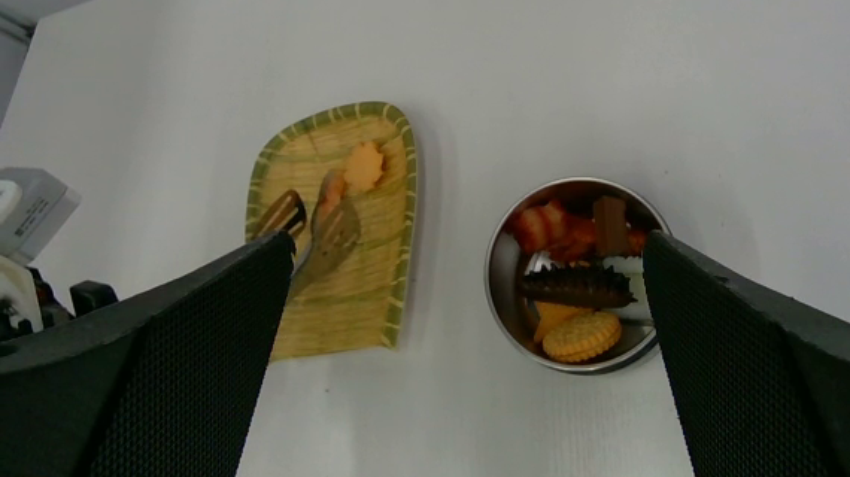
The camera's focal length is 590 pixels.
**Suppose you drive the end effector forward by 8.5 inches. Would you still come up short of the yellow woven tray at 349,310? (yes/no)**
no

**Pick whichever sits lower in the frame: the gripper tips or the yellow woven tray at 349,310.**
In the frame, the yellow woven tray at 349,310 appears lower than the gripper tips.

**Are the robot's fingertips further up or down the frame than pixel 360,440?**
The robot's fingertips are further up in the frame.

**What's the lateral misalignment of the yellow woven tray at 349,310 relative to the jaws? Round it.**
About 4 inches to the left.

